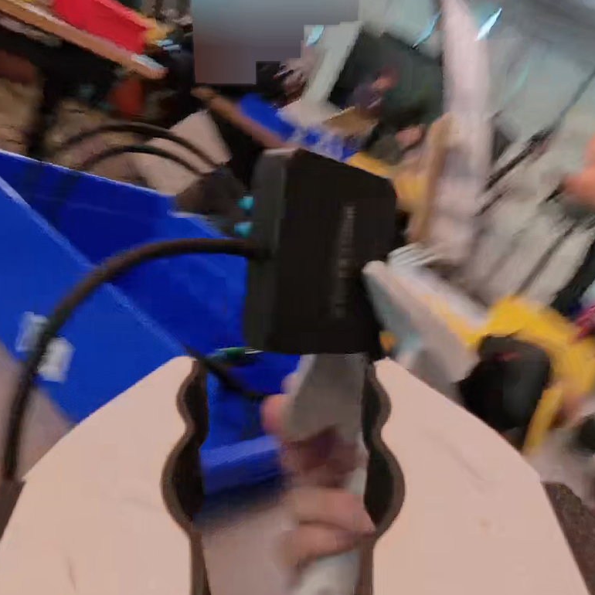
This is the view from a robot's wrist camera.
Between the switch at pixel 319,258 and pixel 353,428, the one that comes first in depth is the switch at pixel 319,258.
Between the blue bin at pixel 27,260 and pixel 564,569, the one that comes first in depth is pixel 564,569.
Between pixel 39,549 and pixel 491,322, the one that comes first in depth is pixel 39,549.
Between pixel 538,487 and pixel 290,265, the one that comes first in depth is pixel 538,487.
From the viewpoint of this photo, pixel 427,316 is 22.3 centimeters away.
